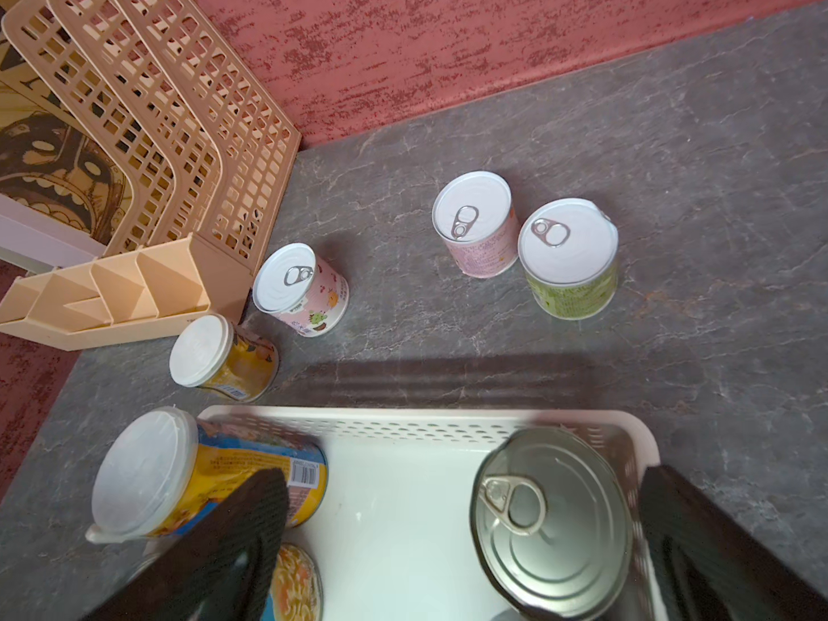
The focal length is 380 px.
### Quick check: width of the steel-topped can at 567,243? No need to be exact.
Around 70 millimetres, I'd say.

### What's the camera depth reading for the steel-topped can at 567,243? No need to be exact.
Looks like 298 millimetres.

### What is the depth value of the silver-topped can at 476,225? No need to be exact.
I'd estimate 339 millimetres.

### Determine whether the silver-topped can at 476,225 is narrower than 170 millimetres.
yes

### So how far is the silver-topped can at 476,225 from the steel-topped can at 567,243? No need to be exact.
They're about 82 millimetres apart.

